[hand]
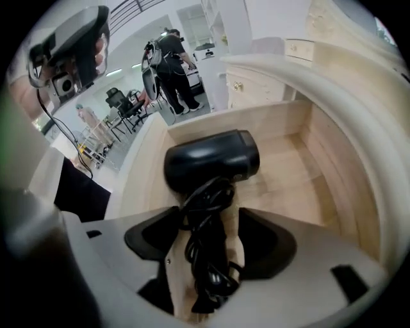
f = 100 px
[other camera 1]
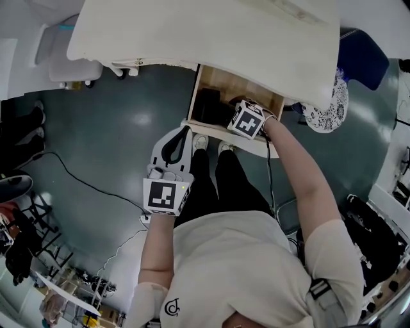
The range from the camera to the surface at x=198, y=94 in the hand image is 7.1 ft.
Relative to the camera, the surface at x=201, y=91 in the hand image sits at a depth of 7.0 ft.
